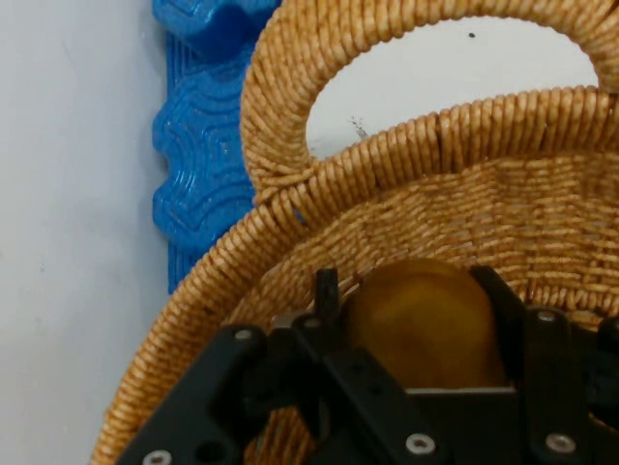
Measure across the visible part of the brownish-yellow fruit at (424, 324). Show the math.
Actual size ~ 4.0 cm
Endpoints: (346, 330), (493, 320)
Apparent size = sqrt((493 - 346)**2 + (330 - 320)**2) = 147 px
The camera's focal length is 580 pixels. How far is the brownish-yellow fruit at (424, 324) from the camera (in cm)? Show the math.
Depth = focal length * actual size / apparent size = 580 * 4.0 / 147 = 15.8 cm
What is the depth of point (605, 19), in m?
0.122
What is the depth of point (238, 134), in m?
0.355
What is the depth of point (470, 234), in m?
0.196
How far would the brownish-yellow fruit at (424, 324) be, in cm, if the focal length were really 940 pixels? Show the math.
Depth = focal length * actual size / apparent size = 940 * 4.0 / 147 = 25.6 cm
